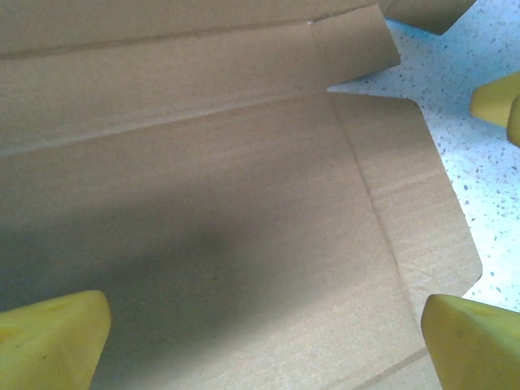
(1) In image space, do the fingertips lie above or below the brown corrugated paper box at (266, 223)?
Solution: below
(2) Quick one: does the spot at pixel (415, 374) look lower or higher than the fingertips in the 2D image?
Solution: lower
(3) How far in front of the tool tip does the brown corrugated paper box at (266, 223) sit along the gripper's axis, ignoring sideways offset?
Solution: 75 millimeters
